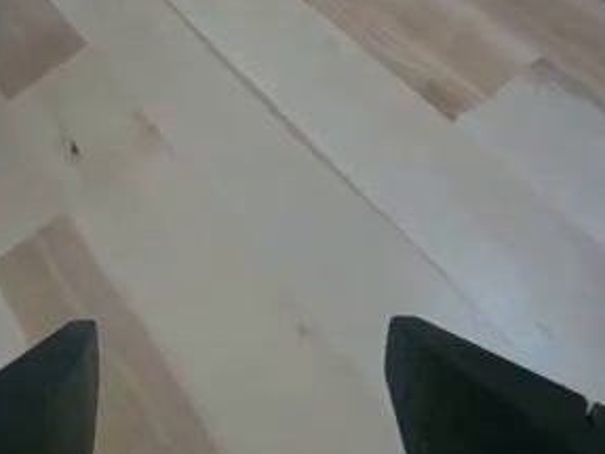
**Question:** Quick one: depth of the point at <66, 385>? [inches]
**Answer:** 3.2 inches

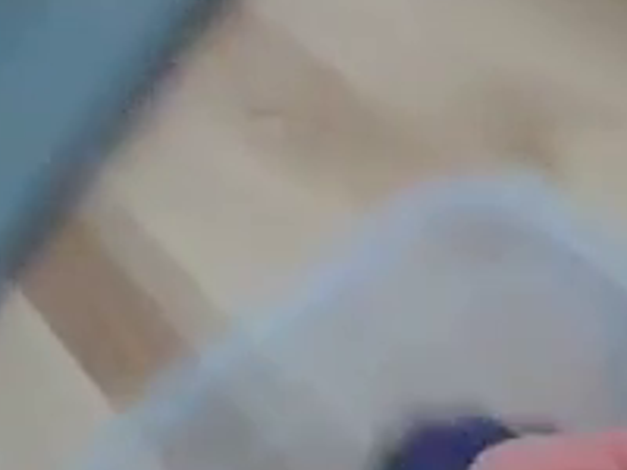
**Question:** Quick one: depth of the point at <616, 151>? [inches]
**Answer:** 12.2 inches

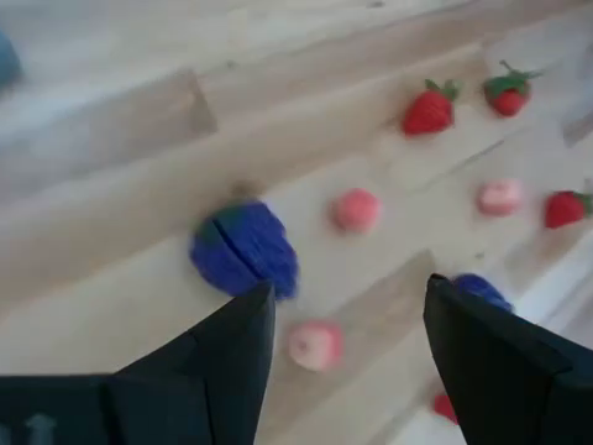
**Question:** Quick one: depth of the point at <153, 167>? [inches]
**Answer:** 8.5 inches

